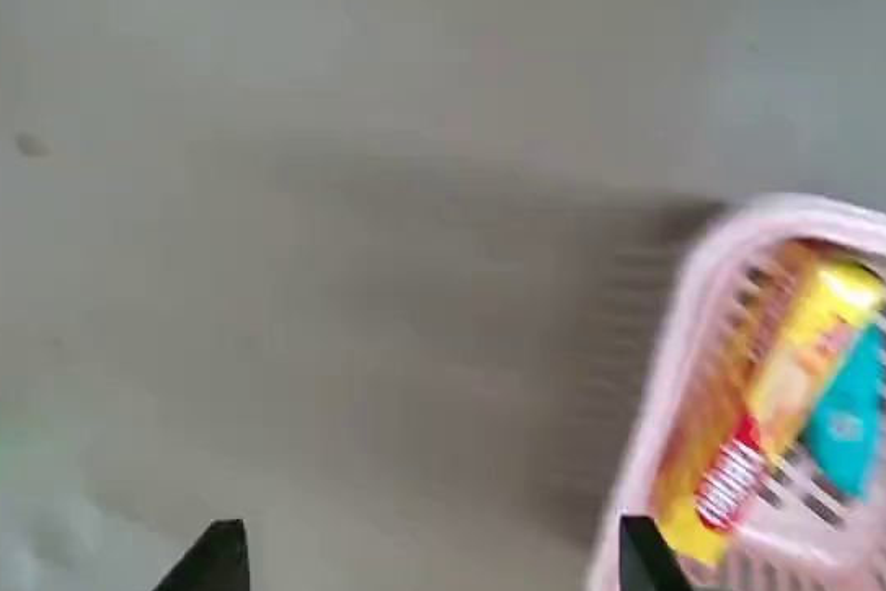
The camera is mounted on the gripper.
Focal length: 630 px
To push the small teal packet at <842, 431> off the nearer of the photo's left and right edges, which side of it do I poke, right or left?
left
If the small teal packet at <842, 431> gets towed away from the middle of the image, which side goes last, right or left?
left
